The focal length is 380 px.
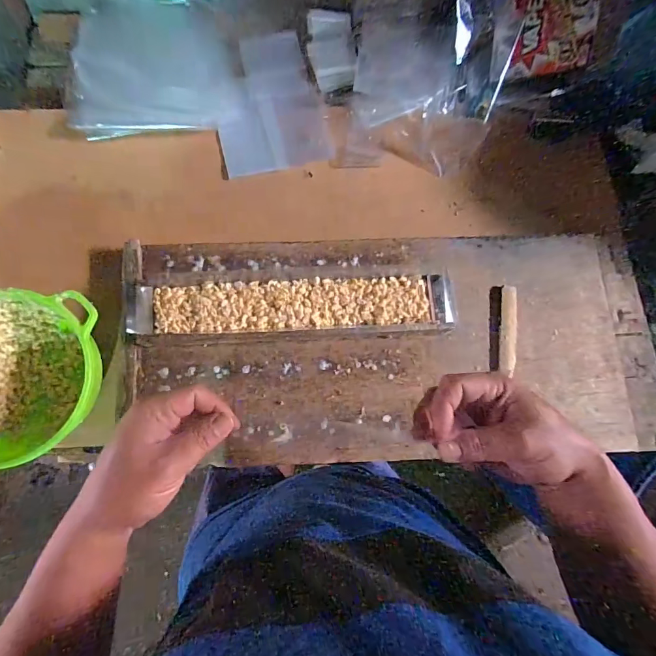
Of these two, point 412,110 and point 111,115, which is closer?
point 111,115

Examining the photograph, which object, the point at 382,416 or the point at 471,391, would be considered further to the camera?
the point at 382,416

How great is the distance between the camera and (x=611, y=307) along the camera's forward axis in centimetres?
61.3

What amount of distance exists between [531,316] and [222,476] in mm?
488

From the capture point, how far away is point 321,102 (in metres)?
0.636

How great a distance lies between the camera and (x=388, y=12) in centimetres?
62.6

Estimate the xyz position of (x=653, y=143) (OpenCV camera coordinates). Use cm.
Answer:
(51.7, -29.9, 66.4)

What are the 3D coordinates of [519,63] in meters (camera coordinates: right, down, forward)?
(0.300, -0.424, 0.632)

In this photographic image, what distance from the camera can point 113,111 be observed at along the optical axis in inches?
22.06

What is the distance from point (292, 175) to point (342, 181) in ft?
0.272

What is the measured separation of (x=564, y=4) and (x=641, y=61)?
15.7 cm

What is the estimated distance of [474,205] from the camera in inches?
25.35

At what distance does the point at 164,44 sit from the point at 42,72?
219mm

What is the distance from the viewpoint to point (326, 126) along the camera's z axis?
63.1 centimetres

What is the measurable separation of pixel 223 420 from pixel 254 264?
306mm

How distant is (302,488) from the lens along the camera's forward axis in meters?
0.416

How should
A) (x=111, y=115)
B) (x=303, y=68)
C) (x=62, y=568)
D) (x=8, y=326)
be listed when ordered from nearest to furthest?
(x=62, y=568) → (x=8, y=326) → (x=111, y=115) → (x=303, y=68)

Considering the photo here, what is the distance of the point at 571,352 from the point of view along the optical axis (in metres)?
0.585

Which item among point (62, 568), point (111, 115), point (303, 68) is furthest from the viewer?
point (303, 68)

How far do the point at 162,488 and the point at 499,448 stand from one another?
0.825 feet

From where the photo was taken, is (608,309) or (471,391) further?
(608,309)

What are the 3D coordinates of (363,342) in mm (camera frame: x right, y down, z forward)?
(47, 20, 549)

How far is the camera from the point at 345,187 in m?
0.627
